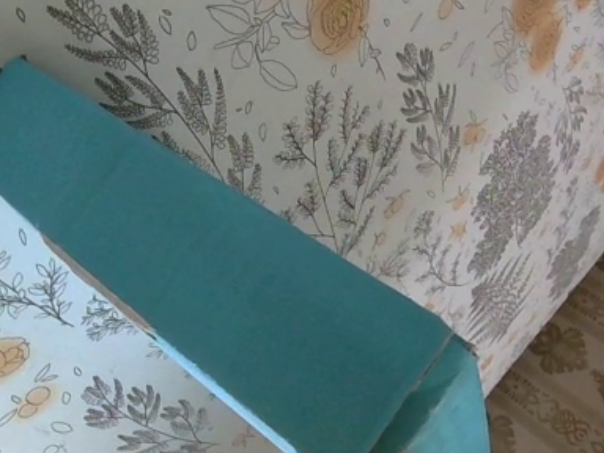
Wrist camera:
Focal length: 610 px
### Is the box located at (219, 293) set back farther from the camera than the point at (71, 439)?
no

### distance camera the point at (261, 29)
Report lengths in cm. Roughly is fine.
around 20 cm

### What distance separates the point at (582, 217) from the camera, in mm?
around 571 mm

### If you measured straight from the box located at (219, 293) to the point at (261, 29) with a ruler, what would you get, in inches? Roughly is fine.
around 5 in

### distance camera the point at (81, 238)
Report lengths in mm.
around 121 mm

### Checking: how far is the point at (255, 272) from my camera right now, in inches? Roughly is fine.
around 4 in

